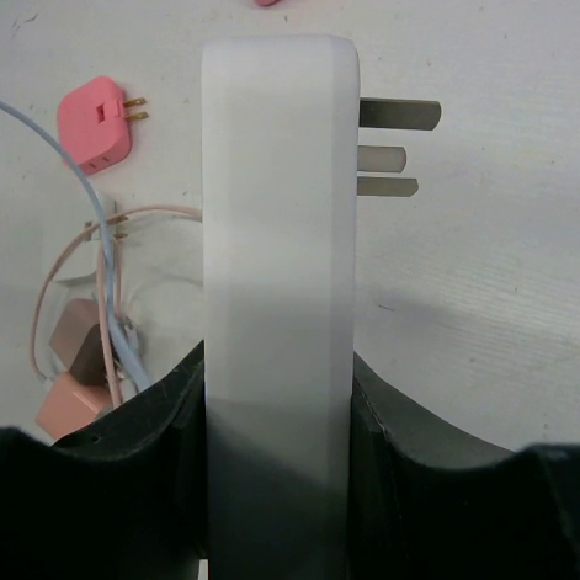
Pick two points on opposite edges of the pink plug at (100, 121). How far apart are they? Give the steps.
Actual size ≈ 5.7 cm
Endpoints: (67, 149), (126, 101)
Size in pixels = sqrt((126 - 67)^2 + (149 - 101)^2) = 76 px
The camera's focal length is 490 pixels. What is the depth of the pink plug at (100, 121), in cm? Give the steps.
Depth = focal length * actual size / size in pixels = 490 * 5.7 / 76 = 36.8 cm
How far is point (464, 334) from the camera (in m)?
0.251
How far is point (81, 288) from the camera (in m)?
0.352
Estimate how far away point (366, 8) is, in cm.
30.4
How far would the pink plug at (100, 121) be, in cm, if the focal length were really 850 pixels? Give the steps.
Depth = focal length * actual size / size in pixels = 850 * 5.7 / 76 = 63.8 cm
